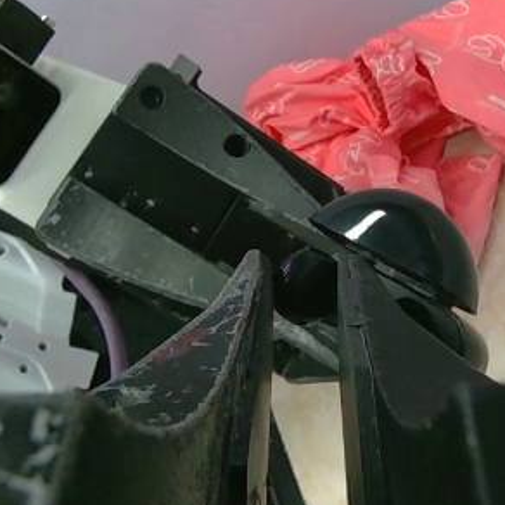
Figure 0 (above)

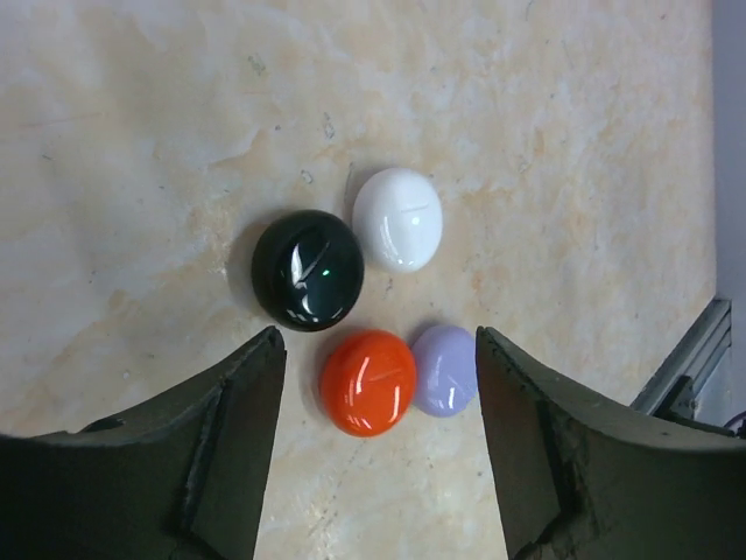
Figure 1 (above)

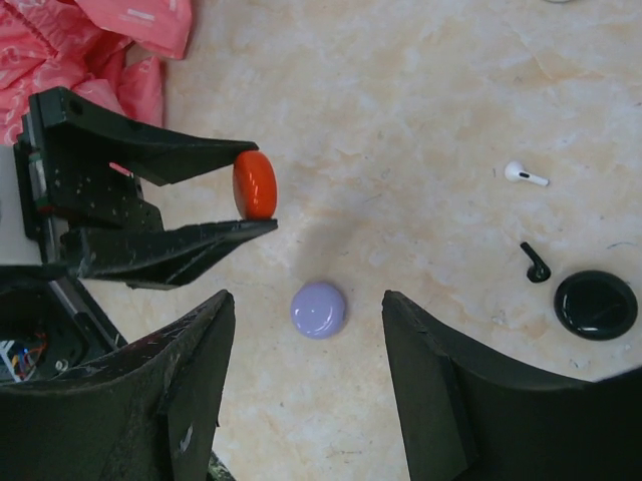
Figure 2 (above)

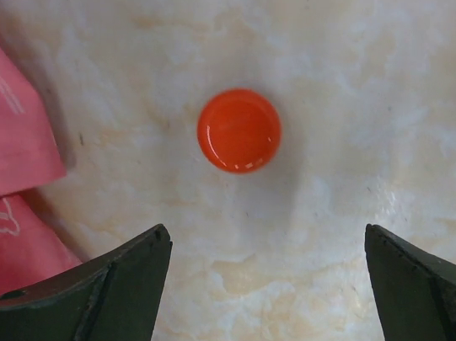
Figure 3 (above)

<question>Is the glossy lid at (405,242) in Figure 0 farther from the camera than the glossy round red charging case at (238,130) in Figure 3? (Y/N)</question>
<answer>N</answer>
